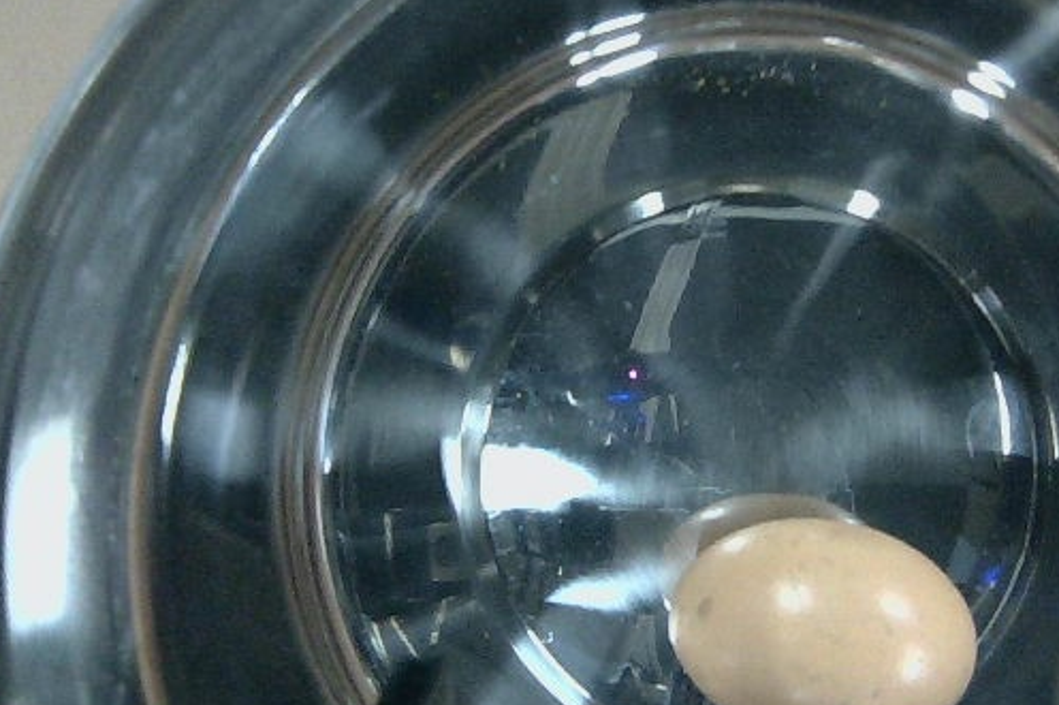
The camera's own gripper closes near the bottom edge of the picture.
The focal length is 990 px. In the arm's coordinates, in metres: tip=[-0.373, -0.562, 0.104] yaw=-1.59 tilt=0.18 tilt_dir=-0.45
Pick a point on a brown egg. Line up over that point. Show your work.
Brown egg: at (823, 631)
Going straight down, the gripper lands at: (723, 633)
Offset right in the picture ≈ 0.018 m
Offset up in the picture ≈ 0.001 m
Picture right, in the arm's axes = (cos(yaw), sin(yaw)) = (cos(-1.59), sin(-1.59)) = (-0.019, -1.000)
Picture up, in the arm's axes = (-sin(yaw), cos(yaw)) = (1.000, -0.019)
Move = offset right × picture right + offset up × picture up = 0.018 × (-0.019, -1.000) + 0.001 × (1.000, -0.019) = (0.001, -0.018) m
New position = tip + move = (-0.373, -0.562) + (0.001, -0.018) = (-0.372, -0.580) m
Distance to move = √(0.001² + (-0.018)²) = 0.018 m
Already lined up (within 0.02 m)? 0.018 < 0.02, so yes
